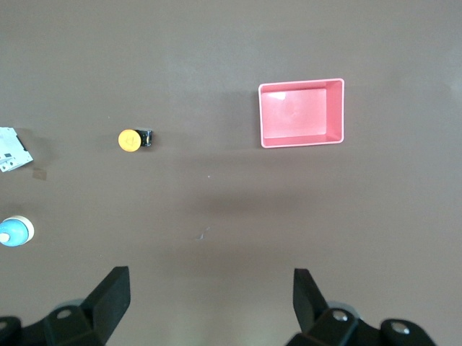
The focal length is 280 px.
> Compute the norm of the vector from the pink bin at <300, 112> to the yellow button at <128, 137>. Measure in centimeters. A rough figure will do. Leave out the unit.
32
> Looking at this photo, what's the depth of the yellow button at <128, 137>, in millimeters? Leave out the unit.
481
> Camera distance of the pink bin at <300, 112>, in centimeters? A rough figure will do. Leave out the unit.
54
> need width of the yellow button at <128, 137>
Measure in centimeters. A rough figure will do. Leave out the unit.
4
